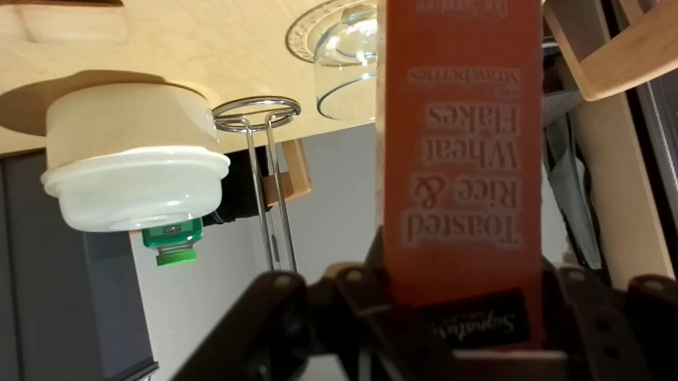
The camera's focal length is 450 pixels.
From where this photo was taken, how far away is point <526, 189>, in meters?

It's roughly 0.126 meters from the lens.

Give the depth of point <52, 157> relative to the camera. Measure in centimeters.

Depth: 50.6 centimeters.

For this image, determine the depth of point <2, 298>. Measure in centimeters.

Close to 64.4 centimeters.

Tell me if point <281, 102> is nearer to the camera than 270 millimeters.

No.

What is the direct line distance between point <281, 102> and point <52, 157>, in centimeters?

approx 28.0 centimeters

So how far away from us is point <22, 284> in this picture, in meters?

Depth: 0.645 meters.

